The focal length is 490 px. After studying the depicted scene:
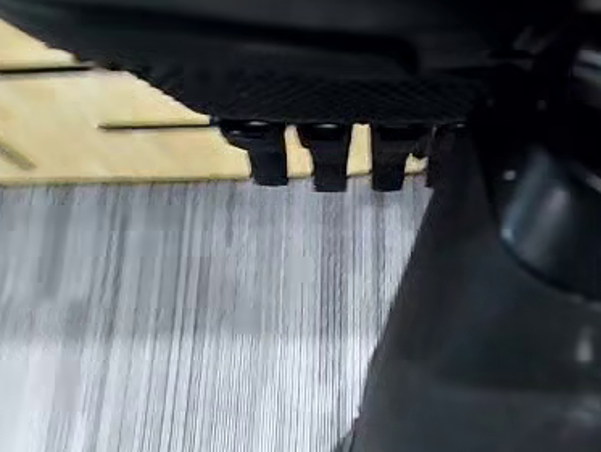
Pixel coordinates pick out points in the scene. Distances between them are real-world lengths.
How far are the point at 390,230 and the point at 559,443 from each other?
1.921 ft

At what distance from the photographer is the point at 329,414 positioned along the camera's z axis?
58.5cm

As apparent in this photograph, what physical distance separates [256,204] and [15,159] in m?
0.307

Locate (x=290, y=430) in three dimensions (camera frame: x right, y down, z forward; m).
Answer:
(-0.011, 0.248, 0.587)

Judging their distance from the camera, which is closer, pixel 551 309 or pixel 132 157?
pixel 551 309

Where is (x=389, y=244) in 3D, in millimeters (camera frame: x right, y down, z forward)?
(117, 25, 630)

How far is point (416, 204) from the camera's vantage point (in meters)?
0.639

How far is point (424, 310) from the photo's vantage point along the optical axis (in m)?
0.064

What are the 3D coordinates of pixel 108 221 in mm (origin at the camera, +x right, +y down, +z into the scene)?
(-257, -4, 704)

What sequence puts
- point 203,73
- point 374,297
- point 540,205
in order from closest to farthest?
point 540,205
point 203,73
point 374,297

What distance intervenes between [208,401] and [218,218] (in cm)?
23.5

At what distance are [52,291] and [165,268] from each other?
0.494ft

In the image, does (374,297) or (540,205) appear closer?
(540,205)

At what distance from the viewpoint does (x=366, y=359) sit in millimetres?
595

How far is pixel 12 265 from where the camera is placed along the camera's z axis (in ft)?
2.323

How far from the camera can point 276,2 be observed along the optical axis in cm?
5.4

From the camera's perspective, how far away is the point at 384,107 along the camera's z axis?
3.04 inches

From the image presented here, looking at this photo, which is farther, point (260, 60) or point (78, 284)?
point (78, 284)

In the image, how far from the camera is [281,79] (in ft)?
0.234

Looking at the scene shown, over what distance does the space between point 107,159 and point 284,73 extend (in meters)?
0.643

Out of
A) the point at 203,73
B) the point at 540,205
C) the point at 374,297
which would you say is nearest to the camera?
the point at 540,205

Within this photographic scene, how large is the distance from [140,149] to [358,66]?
60.7 centimetres

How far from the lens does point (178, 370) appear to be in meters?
0.631
